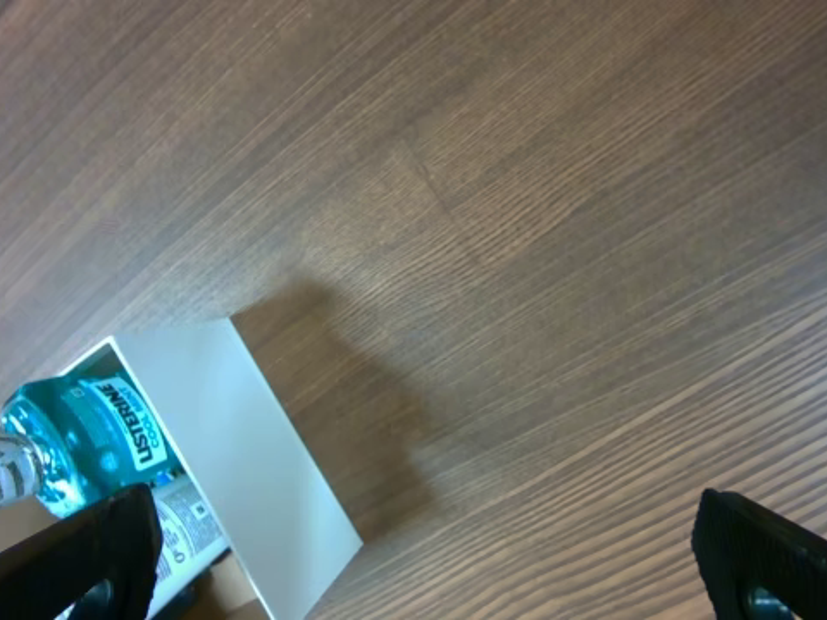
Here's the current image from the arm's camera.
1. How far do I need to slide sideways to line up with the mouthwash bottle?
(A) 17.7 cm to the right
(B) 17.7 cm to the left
(B)
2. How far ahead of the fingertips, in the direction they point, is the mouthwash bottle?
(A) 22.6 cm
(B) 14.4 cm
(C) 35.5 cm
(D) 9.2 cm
(B)
